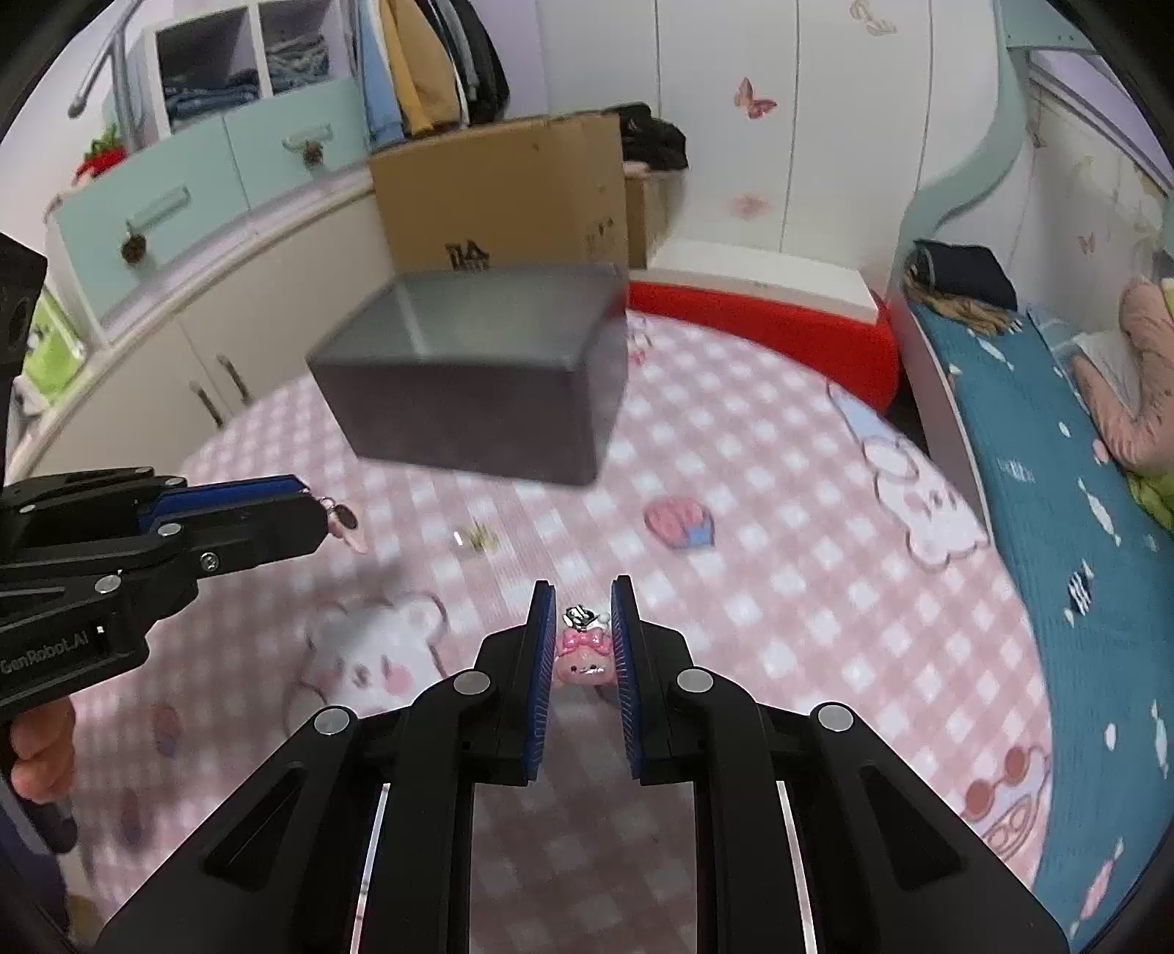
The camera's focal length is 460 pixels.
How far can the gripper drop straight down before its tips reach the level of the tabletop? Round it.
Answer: roughly 4cm
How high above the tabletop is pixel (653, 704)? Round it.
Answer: roughly 8cm
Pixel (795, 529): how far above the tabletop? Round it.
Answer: roughly 0cm
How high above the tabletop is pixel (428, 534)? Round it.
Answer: roughly 0cm
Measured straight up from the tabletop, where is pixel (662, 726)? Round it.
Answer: roughly 8cm
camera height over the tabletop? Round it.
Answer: roughly 16cm
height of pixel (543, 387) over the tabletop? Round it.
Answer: roughly 6cm
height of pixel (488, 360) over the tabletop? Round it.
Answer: roughly 7cm
